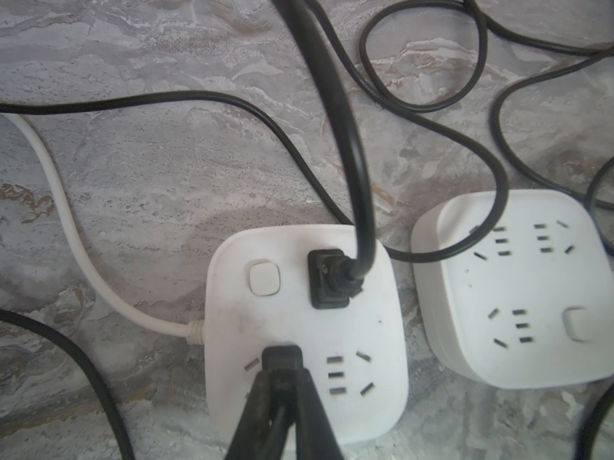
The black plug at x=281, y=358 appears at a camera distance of 10.2 centimeters.
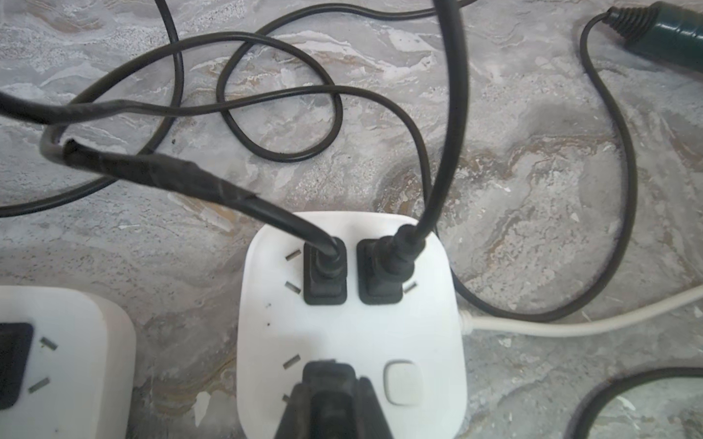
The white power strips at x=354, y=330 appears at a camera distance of 14.0 centimeters.
